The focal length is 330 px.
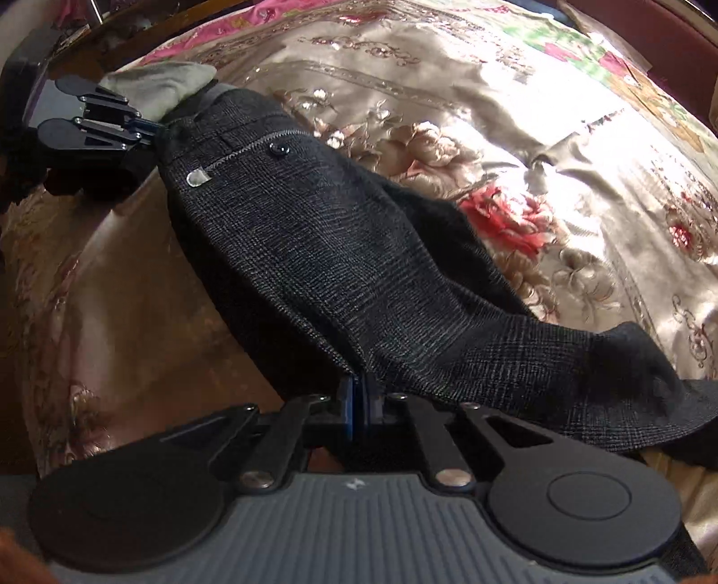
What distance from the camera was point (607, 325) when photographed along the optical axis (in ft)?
0.689

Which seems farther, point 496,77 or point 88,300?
point 496,77

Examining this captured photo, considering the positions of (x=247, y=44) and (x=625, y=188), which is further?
(x=247, y=44)

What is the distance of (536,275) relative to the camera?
230mm

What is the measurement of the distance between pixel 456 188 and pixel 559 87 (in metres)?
0.315

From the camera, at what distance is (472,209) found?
25.7 centimetres

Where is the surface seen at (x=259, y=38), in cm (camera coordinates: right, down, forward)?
(-19.9, -54.6, 50.9)

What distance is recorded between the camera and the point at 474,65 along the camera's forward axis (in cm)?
35.9

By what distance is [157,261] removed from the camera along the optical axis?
0.777 ft

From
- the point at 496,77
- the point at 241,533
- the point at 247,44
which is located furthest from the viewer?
the point at 247,44

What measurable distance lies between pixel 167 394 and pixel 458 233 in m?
0.228

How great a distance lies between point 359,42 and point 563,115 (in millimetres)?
324

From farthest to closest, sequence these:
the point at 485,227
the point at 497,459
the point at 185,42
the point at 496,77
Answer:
the point at 185,42, the point at 496,77, the point at 485,227, the point at 497,459

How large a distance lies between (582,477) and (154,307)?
26.3cm

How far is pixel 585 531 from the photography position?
35mm

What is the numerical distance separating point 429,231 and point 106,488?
22.4 cm

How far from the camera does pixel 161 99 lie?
299mm

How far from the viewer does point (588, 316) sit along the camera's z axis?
21.4 cm

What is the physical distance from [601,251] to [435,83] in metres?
0.274

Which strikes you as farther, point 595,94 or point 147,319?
point 595,94

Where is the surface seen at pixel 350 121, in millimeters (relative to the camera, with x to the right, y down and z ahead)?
(-6, -185, 308)

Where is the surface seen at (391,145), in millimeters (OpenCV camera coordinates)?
(34, -150, 293)

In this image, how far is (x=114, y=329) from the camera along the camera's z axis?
0.213 meters
